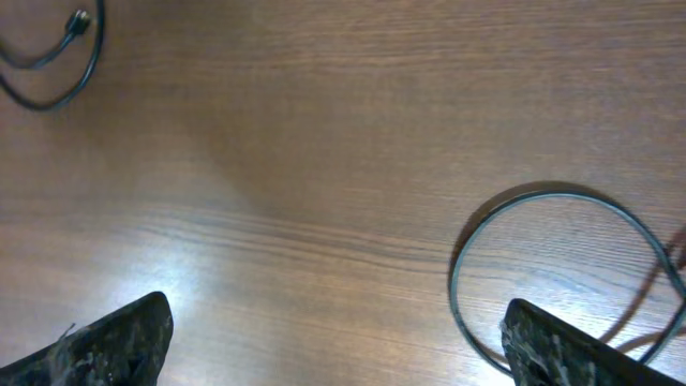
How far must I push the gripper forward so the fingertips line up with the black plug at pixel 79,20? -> 12.9 inches.
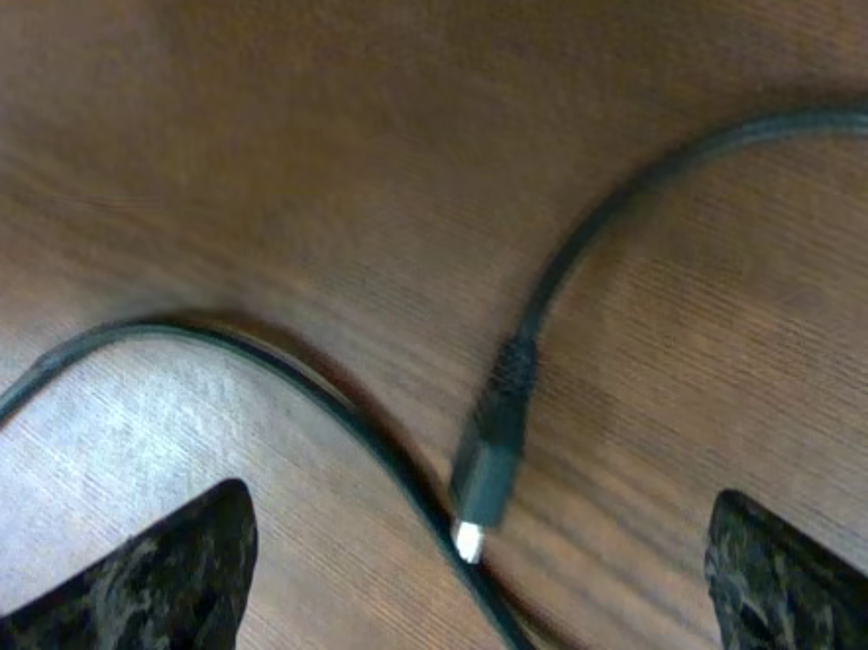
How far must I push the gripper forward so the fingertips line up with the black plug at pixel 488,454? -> 1.8 inches.
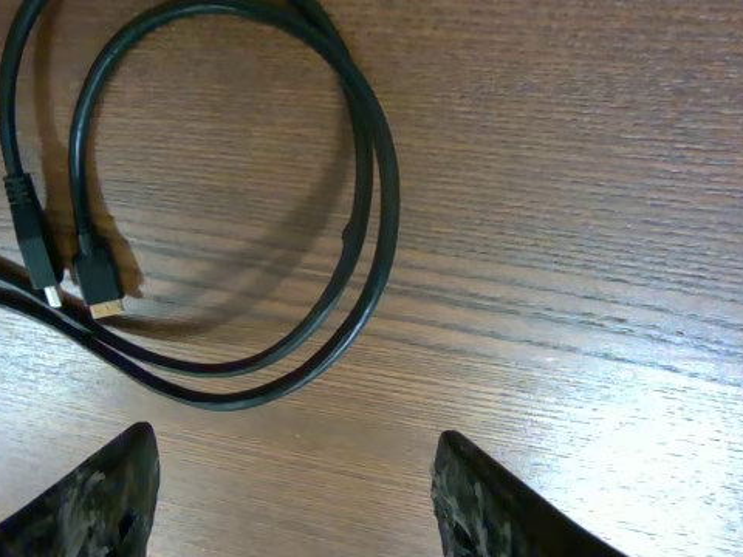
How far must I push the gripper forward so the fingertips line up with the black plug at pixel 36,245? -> 4.2 inches.
